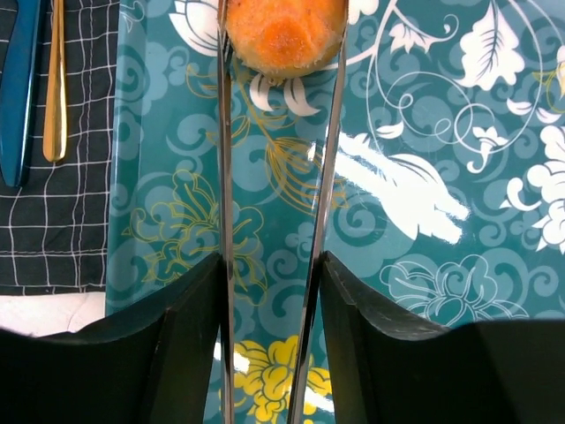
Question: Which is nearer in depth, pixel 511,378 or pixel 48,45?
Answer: Pixel 511,378.

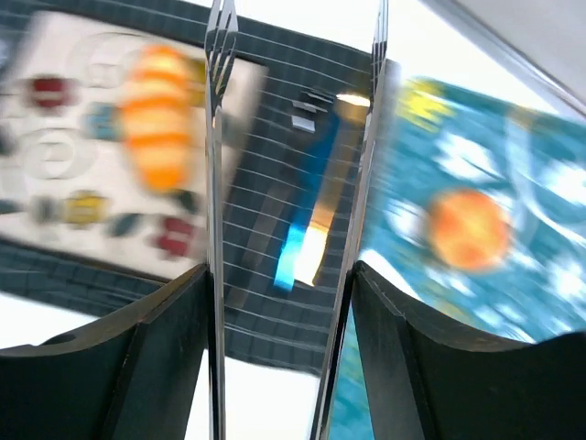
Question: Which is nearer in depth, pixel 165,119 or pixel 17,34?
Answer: Pixel 165,119.

